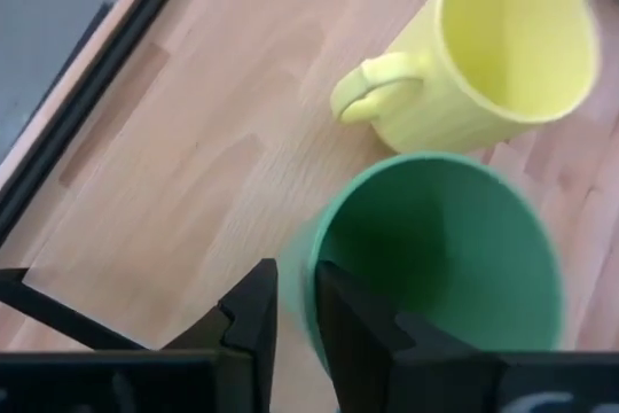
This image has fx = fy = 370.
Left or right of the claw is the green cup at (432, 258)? Right.
